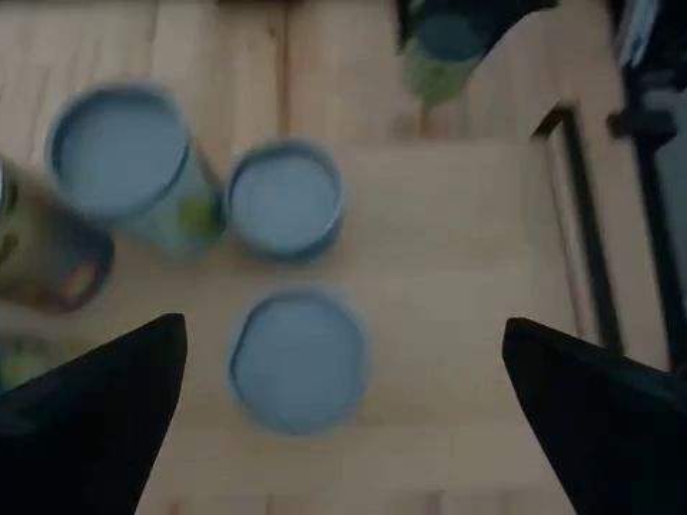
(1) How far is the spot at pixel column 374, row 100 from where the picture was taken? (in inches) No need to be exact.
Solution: 18 inches.
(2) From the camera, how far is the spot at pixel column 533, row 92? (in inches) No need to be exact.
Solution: 19 inches.
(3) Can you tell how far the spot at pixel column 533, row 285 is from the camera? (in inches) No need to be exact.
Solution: 11 inches.
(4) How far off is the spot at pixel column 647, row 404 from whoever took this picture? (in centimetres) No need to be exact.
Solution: 7 centimetres.
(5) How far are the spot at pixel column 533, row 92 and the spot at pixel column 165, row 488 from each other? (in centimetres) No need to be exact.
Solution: 46 centimetres.
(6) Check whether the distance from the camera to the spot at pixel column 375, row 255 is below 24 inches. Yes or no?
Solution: Yes.
